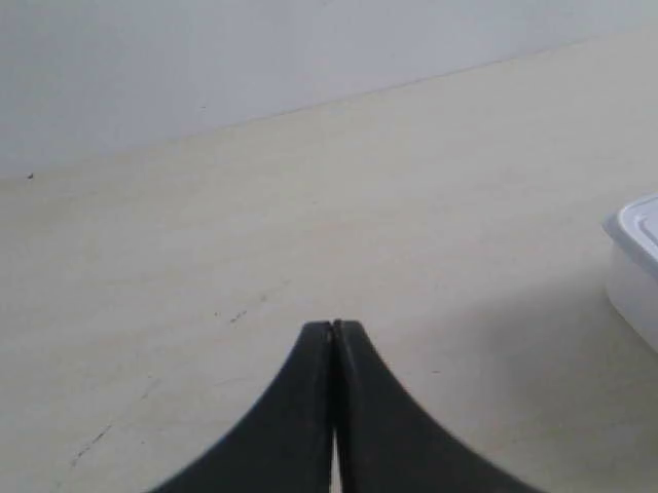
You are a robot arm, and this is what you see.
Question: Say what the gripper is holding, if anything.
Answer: The gripper doesn't appear to be holding anything.

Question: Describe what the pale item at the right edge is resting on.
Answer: It is resting on a light wood-look surface with dark marks.

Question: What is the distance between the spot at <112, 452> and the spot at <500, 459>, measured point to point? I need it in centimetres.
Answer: I get 22.0 cm.

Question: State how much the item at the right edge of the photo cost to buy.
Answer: Can't tell from the photo.

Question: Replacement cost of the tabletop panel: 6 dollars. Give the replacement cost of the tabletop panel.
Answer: 6 dollars

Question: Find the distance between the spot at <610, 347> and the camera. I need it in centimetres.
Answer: Somewhere near 30.8 cm.

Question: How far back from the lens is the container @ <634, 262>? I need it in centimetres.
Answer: Approximately 28.6 cm.

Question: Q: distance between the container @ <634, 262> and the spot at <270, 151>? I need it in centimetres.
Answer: It comes to 40.3 cm.

